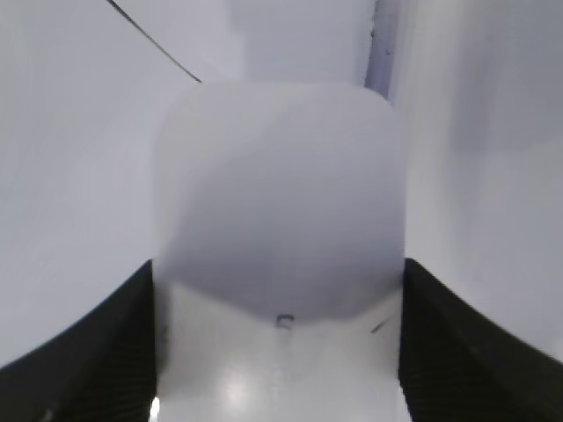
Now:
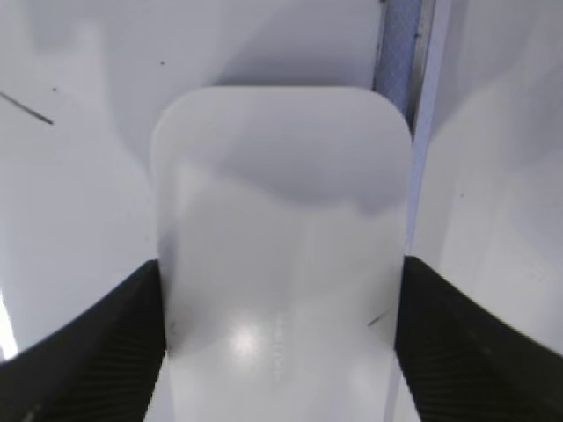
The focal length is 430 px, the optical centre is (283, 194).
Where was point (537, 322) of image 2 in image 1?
[464, 242]
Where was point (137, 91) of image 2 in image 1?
[249, 79]
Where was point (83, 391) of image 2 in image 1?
on the gripper
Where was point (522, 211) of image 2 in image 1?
[449, 166]
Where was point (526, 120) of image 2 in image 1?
[447, 112]
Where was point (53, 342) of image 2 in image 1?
on the gripper
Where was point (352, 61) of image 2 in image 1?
[357, 71]
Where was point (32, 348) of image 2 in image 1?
on the gripper
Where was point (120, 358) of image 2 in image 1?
on the gripper
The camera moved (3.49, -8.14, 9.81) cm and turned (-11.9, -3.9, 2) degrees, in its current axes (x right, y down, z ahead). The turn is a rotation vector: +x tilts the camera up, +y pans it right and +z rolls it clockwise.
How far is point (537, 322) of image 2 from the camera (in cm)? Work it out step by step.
Match in image 1: (464, 242)
Lens distortion: small
With the camera's turn undone = (464, 242) rotated by (11.9, 3.9, -2) degrees = (500, 145)
Shift in y = 145 − 322 = -177 px
Pixels from centre = 145 − 194 = -49 px
Depth = (focal length × move down − pixels from centre × move ahead) / shift = (430 × (-8.14) − (-49) × 9.81) / (-177) = (-3500.2 − (-480.69)) / (-177) = -3019.51 / (-177) = 17.1 cm
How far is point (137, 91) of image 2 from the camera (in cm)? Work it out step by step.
Match in image 1: (249, 79)
Lens distortion: small
With the camera's turn undone = (249, 79) rotated by (11.9, 3.9, -2) degrees = (271, -22)
Shift in x = 271 − 137 = 134 px
Pixels from centre = 271 − 283 = -12 px
Depth = (focal length × move right − pixels from centre × move ahead) / shift = (430 × 3.49 − (-12) × 9.81) / 134 = (1500.7 − (-117.72)) / 134 = 1618.42 / 134 = 12.1 cm
